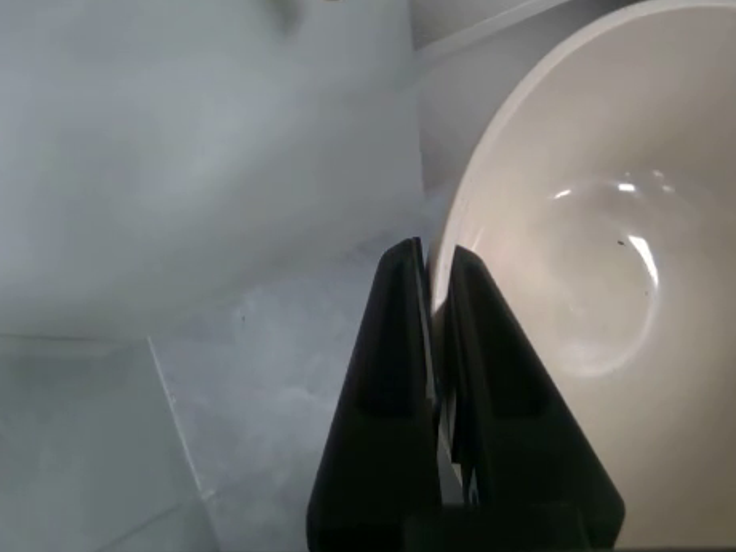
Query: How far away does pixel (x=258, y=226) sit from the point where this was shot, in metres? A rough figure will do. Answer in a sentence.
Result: In this image, the depth of pixel (x=258, y=226) is roughly 0.47 m.
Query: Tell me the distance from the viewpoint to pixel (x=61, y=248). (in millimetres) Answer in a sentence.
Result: The camera sees pixel (x=61, y=248) at a depth of 358 mm.
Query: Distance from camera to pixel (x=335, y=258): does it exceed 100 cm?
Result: Nope
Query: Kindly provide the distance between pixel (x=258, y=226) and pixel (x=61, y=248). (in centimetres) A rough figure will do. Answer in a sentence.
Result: distance from pixel (x=258, y=226) to pixel (x=61, y=248) is roughly 16 cm
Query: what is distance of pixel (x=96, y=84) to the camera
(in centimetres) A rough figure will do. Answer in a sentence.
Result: The range from the camera to pixel (x=96, y=84) is 23 cm.
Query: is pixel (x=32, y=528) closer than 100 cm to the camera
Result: Yep
